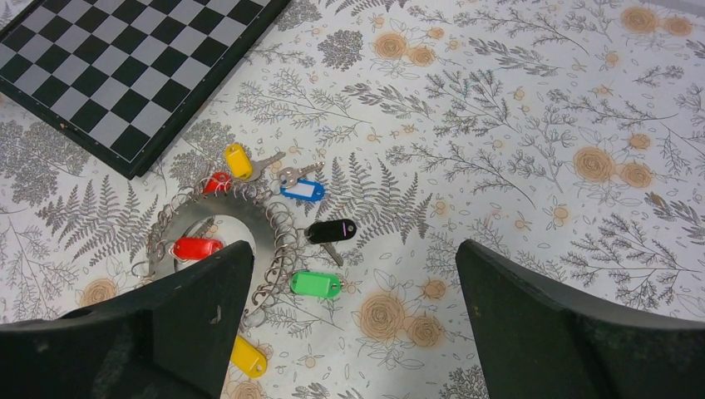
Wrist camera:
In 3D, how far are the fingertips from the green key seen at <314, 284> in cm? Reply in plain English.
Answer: Looks like 21 cm.
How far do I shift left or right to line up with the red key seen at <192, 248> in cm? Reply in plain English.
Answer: From here, 16 cm to the left.
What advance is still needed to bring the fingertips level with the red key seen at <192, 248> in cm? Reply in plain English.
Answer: The red key seen at <192, 248>: 11 cm.
